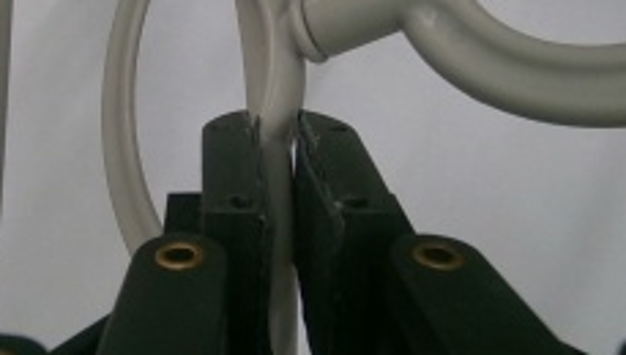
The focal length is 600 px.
(1) The spot at (449, 31) is how far from the camera? Spell it out.
Solution: Nine centimetres
(2) I want to know how far the spot at (31, 77) is from the camera. Spell it out.
Solution: Twenty-five centimetres
(3) The spot at (244, 241) — depth? Spell it out.
Solution: Seven centimetres
